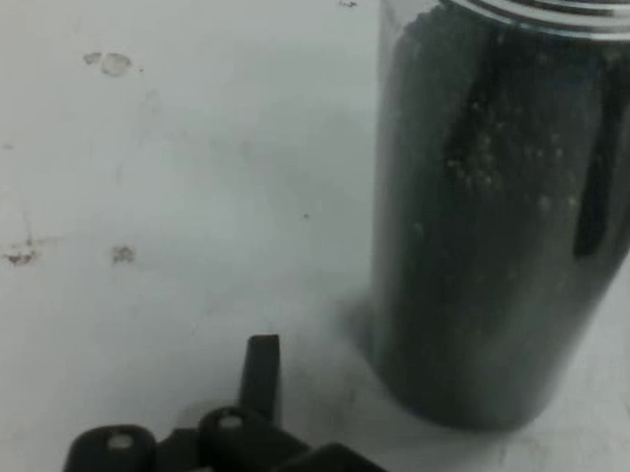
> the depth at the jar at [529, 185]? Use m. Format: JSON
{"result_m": 0.157}
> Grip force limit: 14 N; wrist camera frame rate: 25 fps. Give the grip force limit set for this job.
14 N
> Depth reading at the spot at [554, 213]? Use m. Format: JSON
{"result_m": 0.163}
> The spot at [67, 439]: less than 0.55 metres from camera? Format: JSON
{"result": true}
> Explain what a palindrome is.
A palindrome is a word or phrase that reads the same forwards and backwards.
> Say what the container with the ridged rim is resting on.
A whitish, stained surface
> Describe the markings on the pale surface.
Small dark specks and smudges
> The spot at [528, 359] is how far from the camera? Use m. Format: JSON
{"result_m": 0.216}
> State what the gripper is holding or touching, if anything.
The gripper doesn't appear to be holding or touching anything.
